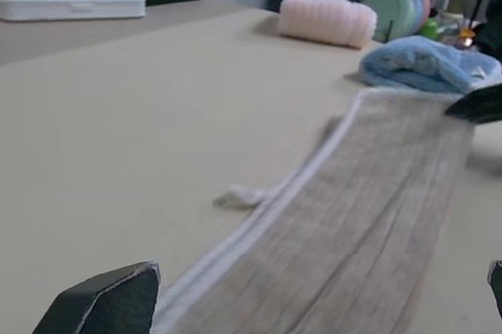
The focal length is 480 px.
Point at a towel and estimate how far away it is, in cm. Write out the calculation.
Position in the image: (421, 64)
Edges: (364, 57), (501, 74)
Size in the image = sqrt((501 - 364)^2 + (74 - 57)^2) = 138 px
Real size: about 16.3 cm
Depth = focal length * real size / size in the image = 480 * 16.3 / 138 = 56.7 cm
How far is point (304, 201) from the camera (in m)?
0.306
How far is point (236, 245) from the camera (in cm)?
26.0
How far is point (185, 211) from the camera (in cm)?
28.8
